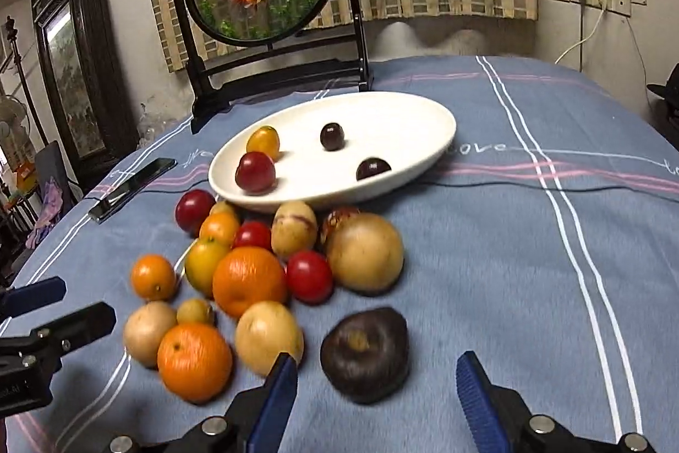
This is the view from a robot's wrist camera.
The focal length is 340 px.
If a robot cleared objects in order of distance from the camera, farthest first, would the wrinkled dark fruit at 363,355 be cleared before the dark purple round fruit at 372,166?
A) yes B) no
B
Is the sign of range_to(the wrinkled dark fruit at 363,355) minus range_to(the dark purple round fruit at 372,166) negative or positive?
A) positive B) negative
B
Suppose the picture is drawn on a screen starting at its bottom row. Which shows up first, the dark purple round fruit at 372,166 or the wrinkled dark fruit at 363,355?
A) the wrinkled dark fruit B) the dark purple round fruit
A
Treated as a south-up map, would the wrinkled dark fruit at 363,355 lie to the south of the dark purple round fruit at 372,166?
A) no B) yes
A
